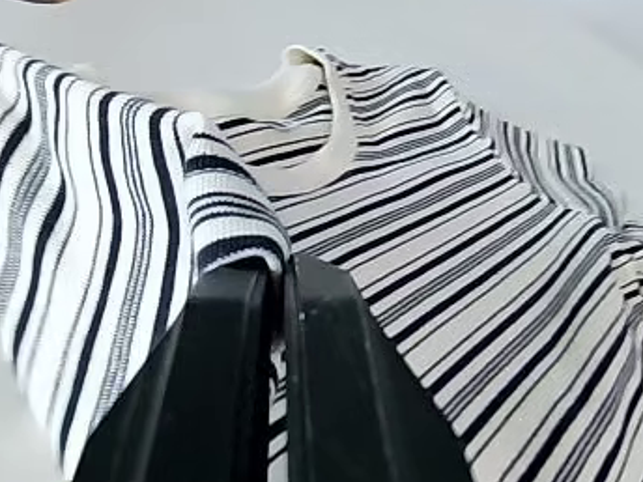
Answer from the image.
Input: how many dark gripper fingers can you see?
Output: two fingers
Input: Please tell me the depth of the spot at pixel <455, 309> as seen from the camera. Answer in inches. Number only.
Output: 8.9
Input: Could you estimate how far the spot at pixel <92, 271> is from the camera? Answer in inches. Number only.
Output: 5.2
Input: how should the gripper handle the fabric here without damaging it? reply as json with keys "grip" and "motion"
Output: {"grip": "pinch a fold gently but firmly enough that it doesn't slip", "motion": "lift slowly and avoid yanking so it doesn't stretch"}
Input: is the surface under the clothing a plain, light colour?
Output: yes, it's a plain light grey surface.
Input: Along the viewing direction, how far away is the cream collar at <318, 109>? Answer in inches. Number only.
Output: 11.5
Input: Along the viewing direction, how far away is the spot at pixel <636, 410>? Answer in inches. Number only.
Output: 8.9
